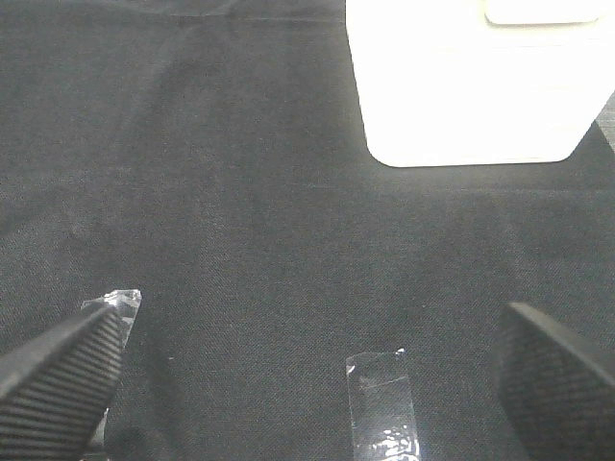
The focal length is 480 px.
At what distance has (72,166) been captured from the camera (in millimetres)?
472

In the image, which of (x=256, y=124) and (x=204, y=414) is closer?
(x=204, y=414)

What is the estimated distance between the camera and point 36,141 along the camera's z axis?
0.494 m

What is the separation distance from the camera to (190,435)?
32.9 centimetres

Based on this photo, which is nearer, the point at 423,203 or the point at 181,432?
the point at 181,432

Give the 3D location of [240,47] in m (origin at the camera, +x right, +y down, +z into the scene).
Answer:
(-0.084, -0.210, 0.608)

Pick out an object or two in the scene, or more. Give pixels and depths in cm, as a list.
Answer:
- white box [471,86]: 40.5 cm

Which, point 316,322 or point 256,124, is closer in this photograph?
point 316,322

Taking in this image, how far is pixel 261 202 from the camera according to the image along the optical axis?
45.3 centimetres

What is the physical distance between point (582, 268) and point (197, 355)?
0.323m

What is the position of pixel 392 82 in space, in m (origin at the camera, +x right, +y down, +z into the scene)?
(0.071, -0.111, 0.406)

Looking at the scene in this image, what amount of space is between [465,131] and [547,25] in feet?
0.372

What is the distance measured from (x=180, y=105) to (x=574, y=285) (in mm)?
426

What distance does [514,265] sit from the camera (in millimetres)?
410

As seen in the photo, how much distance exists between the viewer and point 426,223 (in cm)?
43.8

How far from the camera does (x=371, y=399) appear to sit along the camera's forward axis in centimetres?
34.3

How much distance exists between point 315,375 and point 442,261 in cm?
14.7

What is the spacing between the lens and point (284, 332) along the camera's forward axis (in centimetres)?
37.4
